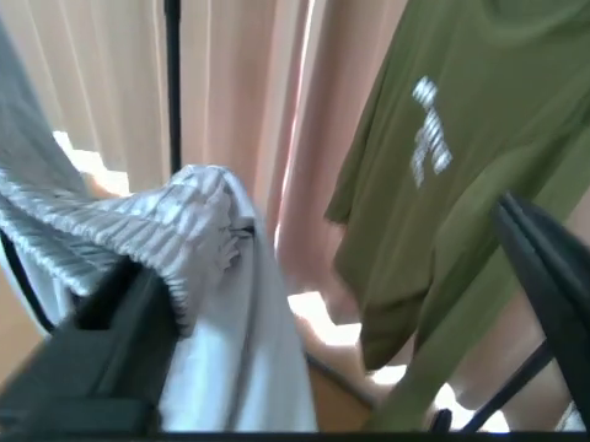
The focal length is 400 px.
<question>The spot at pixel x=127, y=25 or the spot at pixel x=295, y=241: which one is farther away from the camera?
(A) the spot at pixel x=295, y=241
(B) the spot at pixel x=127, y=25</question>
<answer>A</answer>
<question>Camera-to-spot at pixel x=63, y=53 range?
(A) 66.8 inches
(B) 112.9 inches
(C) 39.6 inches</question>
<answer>C</answer>
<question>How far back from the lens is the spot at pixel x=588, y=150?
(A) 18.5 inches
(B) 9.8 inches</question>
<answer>B</answer>
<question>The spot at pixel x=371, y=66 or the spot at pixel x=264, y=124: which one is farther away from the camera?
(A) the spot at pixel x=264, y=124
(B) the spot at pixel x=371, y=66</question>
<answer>A</answer>
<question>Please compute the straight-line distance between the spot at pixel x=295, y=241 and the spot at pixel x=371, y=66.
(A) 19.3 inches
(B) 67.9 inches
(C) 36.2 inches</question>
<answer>A</answer>
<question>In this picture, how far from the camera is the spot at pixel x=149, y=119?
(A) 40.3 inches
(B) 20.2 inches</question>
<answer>A</answer>
